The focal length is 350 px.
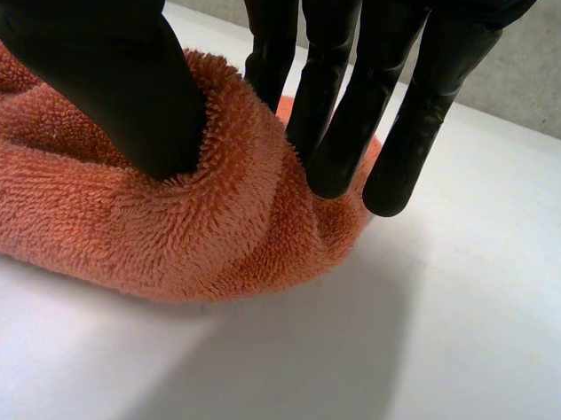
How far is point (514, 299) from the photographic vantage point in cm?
18.1

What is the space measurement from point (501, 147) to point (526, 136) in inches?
5.47

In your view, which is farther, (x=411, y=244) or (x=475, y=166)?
(x=475, y=166)

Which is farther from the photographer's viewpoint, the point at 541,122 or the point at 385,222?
the point at 541,122

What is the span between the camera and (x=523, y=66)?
55.8 centimetres

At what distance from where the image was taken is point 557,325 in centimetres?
17.2

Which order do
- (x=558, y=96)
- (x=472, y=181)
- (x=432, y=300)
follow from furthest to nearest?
(x=558, y=96) > (x=472, y=181) > (x=432, y=300)

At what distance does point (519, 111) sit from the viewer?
58.3 centimetres

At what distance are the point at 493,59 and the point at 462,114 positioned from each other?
5.12 inches

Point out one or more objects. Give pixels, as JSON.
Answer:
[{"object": "orange towel", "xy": [220, 227]}]

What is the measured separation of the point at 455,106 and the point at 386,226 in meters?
0.483

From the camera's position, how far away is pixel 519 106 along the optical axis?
58.1cm

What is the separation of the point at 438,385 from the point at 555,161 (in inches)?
16.77

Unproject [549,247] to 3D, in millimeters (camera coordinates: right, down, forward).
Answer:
(181, 25, 234)

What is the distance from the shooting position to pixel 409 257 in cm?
18.8

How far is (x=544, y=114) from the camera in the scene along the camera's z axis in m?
0.568

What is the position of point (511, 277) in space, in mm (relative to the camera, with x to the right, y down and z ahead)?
(130, 38, 196)

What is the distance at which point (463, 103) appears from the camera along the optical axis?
62.1cm
